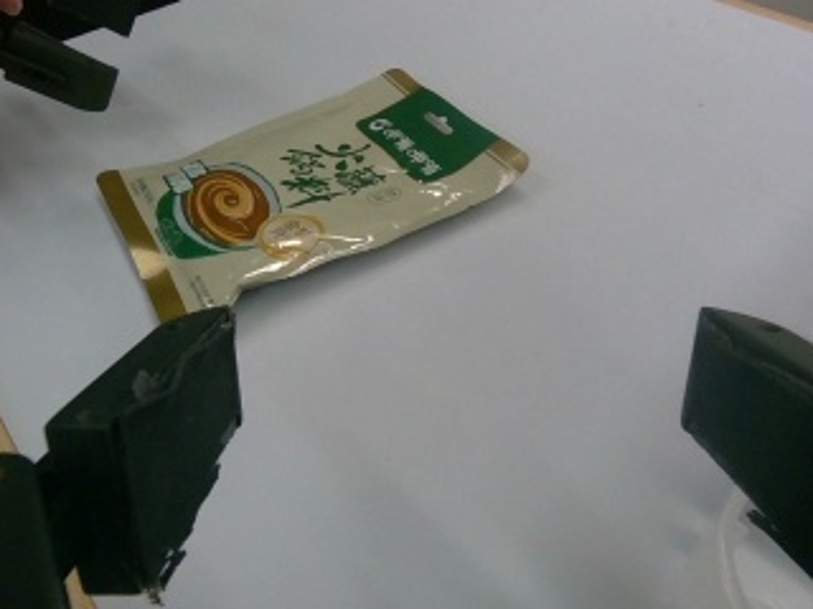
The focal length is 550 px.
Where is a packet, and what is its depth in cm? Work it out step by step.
Position in the image: (311, 189)
Opposite edges: (130, 251), (480, 127)
Apparent size = sqrt((480 - 130)^2 + (251 - 127)^2) = 371 px
Physical size ≈ 18.2 cm
Distance from the camera = focal length * physical size / apparent size = 550 * 18.2 / 371 = 27.0 cm
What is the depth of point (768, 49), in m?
0.36
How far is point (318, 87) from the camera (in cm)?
34.3
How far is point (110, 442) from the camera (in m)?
0.06
